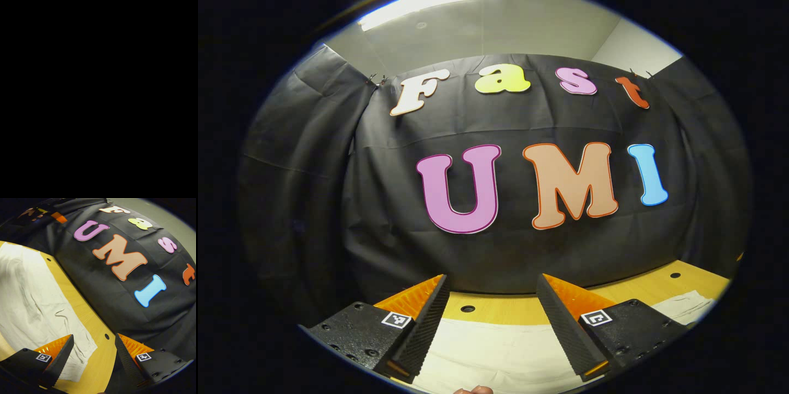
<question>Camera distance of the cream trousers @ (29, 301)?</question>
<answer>Maybe 0.239 metres.</answer>
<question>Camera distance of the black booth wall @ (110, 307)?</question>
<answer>Maybe 0.682 metres.</answer>
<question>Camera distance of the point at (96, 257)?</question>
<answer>Maybe 0.688 metres.</answer>
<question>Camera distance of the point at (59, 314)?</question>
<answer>Maybe 0.369 metres.</answer>
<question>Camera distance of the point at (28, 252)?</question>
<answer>Maybe 0.496 metres.</answer>
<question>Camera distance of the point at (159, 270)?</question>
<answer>Maybe 0.536 metres.</answer>
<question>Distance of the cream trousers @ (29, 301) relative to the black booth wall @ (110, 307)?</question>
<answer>0.568 metres</answer>
